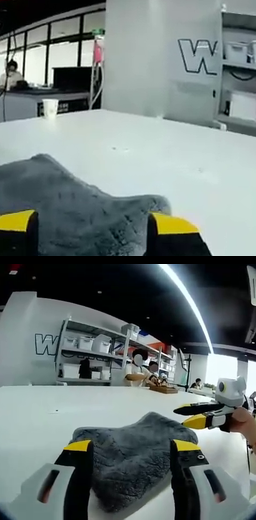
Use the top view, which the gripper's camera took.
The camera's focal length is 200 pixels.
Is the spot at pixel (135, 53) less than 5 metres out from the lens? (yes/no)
yes
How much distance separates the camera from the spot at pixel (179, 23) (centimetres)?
approx. 242.7 centimetres
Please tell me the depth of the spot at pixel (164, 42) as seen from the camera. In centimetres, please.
approx. 260.1 centimetres
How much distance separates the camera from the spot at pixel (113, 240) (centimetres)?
approx. 12.8 centimetres
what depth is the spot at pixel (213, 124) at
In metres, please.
approx. 1.721 metres
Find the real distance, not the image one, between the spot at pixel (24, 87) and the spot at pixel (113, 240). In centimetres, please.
approx. 299.9 centimetres
